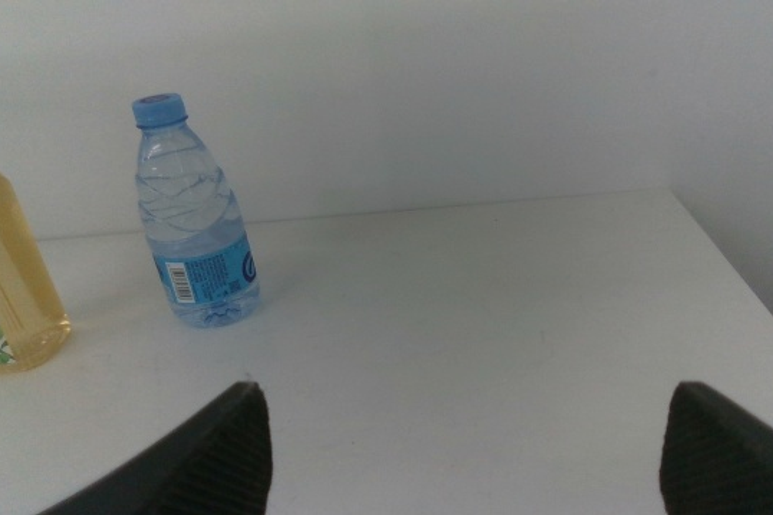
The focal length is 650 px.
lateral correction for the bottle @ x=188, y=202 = left
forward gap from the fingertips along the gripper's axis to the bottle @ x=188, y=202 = 32.3 cm
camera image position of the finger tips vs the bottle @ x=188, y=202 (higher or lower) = lower
